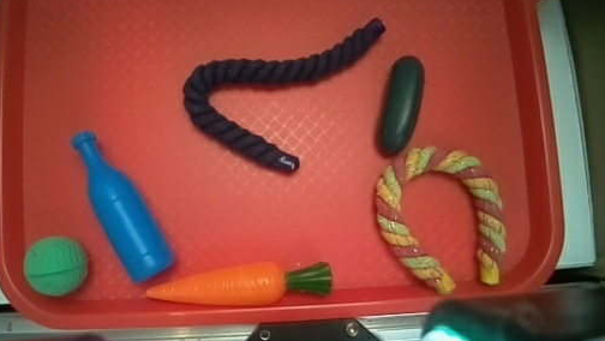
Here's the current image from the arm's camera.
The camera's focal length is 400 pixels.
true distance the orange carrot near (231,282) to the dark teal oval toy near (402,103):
15.9 cm
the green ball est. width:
4.0 cm
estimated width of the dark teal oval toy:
2.4 cm
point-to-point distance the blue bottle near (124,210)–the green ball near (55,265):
5.8 cm
